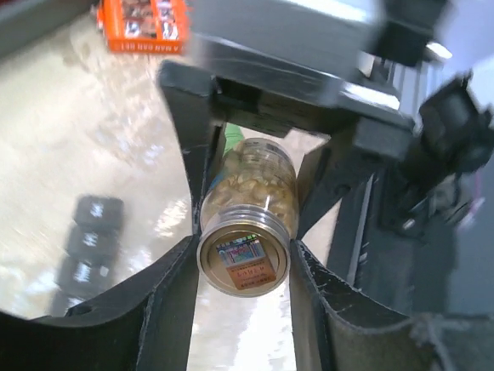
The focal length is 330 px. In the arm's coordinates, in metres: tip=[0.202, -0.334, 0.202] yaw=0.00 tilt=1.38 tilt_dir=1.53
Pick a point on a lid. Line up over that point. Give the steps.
Lid: at (244, 260)
Going straight down, the gripper lands at: (243, 246)
Error right in the image ≈ -0.001 m
Error up in the image ≈ -0.009 m
Image right, in the arm's axes = (cos(yaw), sin(yaw)) = (cos(0.00), sin(0.00)) = (1.000, 0.000)
Image up, in the arm's axes = (-sin(yaw), cos(yaw)) = (0.000, 1.000)
Move = error right · image right + error up · image up = -0.001 · (1.000, 0.000) + (-0.009) · (0.000, 1.000) = (-0.001, -0.009) m
Target = tip + move = (0.202, -0.334) + (-0.001, -0.009) = (0.201, -0.343) m
Distance to move = √((-0.001)² + (-0.009)²) = 0.009 m
Already lined up (within 0.02 m)? 0.009 < 0.02, so yes
